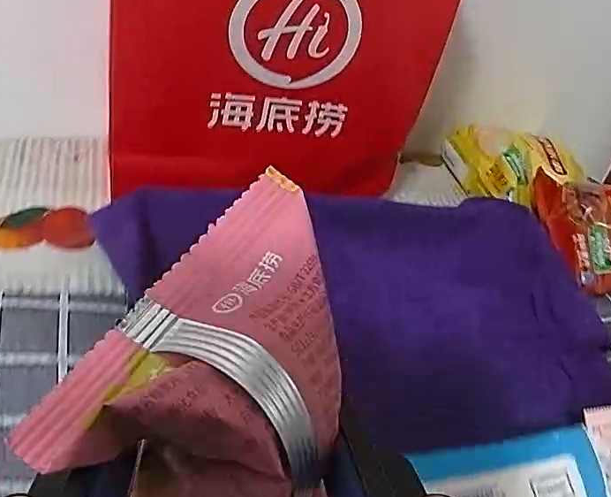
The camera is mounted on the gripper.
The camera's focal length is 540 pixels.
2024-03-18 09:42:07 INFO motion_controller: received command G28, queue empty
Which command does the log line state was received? Command G28.
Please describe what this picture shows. The picture shows a pink packet at the gripper in front of a purple cloth item and a red bag with white Chinese lettering, with several other colourful packets nearby.
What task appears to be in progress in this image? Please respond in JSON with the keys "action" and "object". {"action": "holding or moving a packet with the gripper", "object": "pink packet"}
Can you tell me whether the spot seen at (225, 361) or the purple cloth bag seen at (447, 308) is closer to the camera? spot seen at (225, 361)
